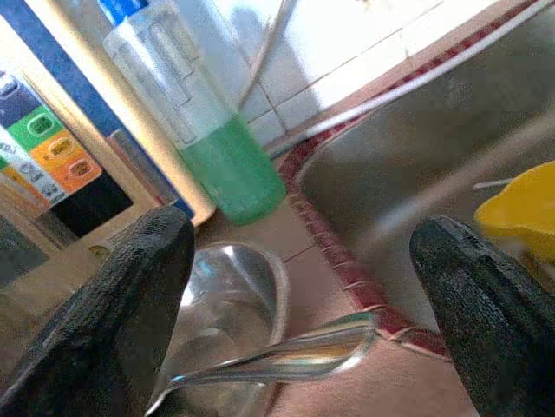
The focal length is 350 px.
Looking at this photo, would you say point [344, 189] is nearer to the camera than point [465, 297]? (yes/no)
no
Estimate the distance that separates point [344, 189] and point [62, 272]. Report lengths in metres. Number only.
0.280
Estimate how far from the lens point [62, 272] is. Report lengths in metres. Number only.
0.246
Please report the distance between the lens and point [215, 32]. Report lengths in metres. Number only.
0.403
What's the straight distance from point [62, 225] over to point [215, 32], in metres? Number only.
0.274
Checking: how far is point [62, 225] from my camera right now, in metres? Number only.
0.266
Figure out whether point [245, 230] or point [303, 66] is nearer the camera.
point [245, 230]
